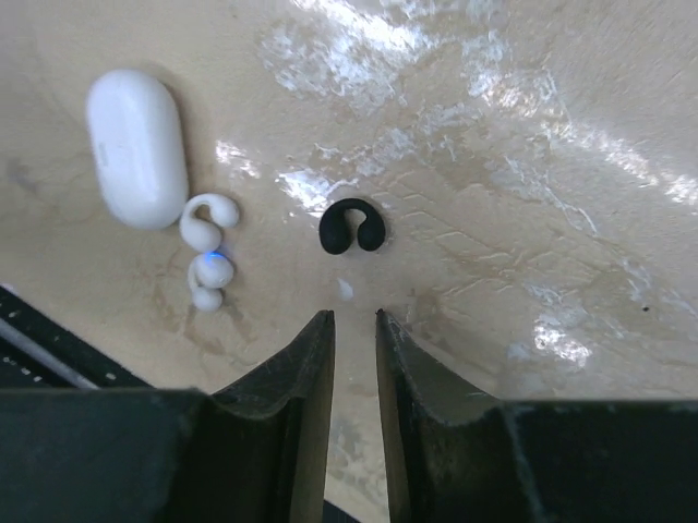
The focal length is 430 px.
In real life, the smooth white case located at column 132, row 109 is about 64 mm long.
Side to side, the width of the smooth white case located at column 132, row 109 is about 35 mm.
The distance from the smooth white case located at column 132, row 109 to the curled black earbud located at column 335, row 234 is 96 mm.
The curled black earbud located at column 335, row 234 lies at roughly 173 mm from the camera.
